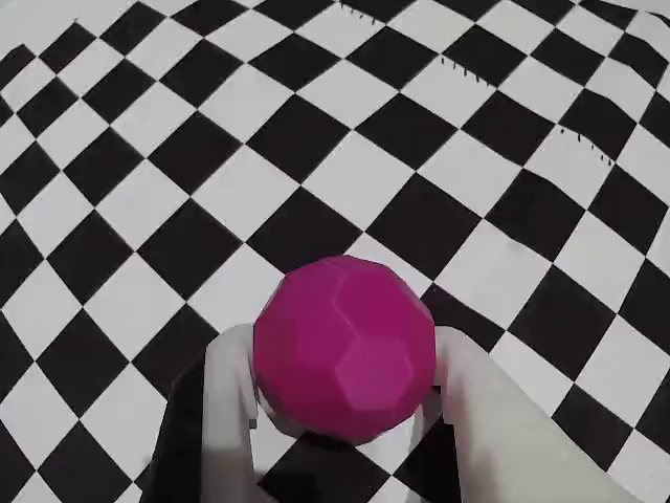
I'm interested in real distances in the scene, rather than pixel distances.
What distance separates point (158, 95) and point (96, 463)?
0.340 feet

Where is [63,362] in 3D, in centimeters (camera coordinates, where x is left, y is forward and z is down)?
(7.6, 11.7, 2.8)

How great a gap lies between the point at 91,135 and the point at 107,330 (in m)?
0.061

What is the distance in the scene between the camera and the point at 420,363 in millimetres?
104

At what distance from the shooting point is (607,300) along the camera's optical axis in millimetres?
126

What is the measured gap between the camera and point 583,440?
0.113 metres

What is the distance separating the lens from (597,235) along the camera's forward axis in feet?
0.439

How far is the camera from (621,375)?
11.9 cm

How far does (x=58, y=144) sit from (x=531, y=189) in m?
0.135

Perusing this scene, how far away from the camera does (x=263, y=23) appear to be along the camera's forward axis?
0.165 metres

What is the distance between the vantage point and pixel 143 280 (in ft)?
0.417

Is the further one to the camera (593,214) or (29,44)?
(29,44)

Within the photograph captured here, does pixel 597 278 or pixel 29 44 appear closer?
pixel 597 278

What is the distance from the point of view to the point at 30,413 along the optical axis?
0.110 m

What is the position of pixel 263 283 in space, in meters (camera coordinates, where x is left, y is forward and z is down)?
(0.025, 0.128, 0.008)

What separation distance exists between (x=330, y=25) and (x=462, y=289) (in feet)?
0.301

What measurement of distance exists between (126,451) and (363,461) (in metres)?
0.053

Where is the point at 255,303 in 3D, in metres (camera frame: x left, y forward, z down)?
(0.027, 0.126, 0.012)

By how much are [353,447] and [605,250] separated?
0.076 m

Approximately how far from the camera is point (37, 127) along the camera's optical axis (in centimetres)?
14.8

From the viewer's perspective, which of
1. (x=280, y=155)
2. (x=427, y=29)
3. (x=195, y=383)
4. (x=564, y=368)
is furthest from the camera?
(x=427, y=29)

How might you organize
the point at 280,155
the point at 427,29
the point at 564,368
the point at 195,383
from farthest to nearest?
the point at 427,29, the point at 280,155, the point at 564,368, the point at 195,383

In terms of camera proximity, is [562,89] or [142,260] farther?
[562,89]
